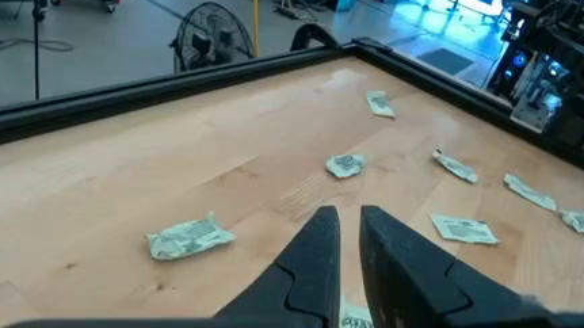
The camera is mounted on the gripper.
* **deeper of the spot at (96, 279) and the spot at (476, 18):** the spot at (476, 18)
* **the spot at (470, 213) vs the spot at (65, 274) nearer:** the spot at (65, 274)
* **the spot at (464, 114) camera distance:** 68.0 centimeters
* **the spot at (11, 18) camera distance:** 251.1 centimeters
* **depth at the spot at (128, 128):** 38.2 centimeters
